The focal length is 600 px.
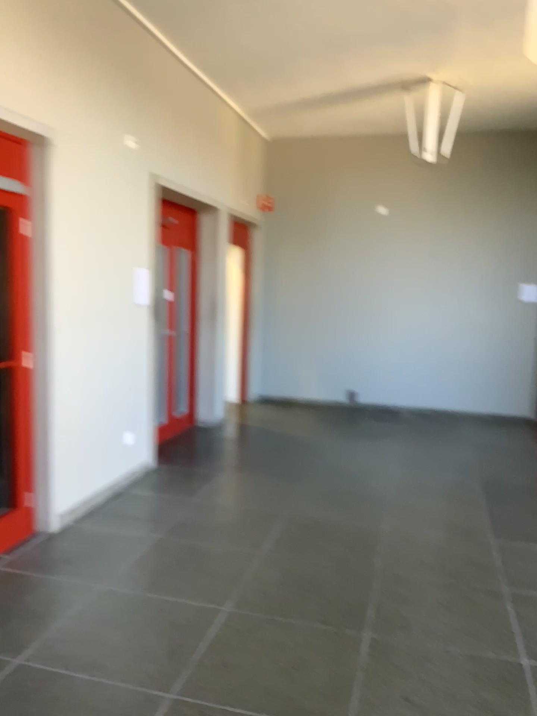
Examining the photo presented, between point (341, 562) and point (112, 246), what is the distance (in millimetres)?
2631

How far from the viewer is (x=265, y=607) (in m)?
2.99

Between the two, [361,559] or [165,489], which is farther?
[165,489]

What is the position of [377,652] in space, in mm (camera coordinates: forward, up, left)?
(2672, -1336, -488)

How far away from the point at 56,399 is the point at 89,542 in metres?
0.89

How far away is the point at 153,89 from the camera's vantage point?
15.6 ft

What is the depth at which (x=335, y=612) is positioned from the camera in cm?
296

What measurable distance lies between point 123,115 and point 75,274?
1.31m

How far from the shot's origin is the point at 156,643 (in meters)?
2.65

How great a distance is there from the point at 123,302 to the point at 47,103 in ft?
4.95

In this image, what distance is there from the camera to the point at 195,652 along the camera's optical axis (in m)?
2.61

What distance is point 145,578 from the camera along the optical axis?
322 centimetres

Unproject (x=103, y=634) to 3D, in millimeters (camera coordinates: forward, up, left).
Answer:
(2699, -1275, 734)

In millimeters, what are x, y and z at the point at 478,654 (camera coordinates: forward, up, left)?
(2678, -1352, -937)

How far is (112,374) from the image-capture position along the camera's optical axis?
14.6 feet

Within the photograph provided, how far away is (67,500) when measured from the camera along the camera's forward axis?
3.92 m

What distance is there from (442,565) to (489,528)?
747 millimetres

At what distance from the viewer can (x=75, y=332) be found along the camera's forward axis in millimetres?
3900

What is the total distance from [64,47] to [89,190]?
84 cm
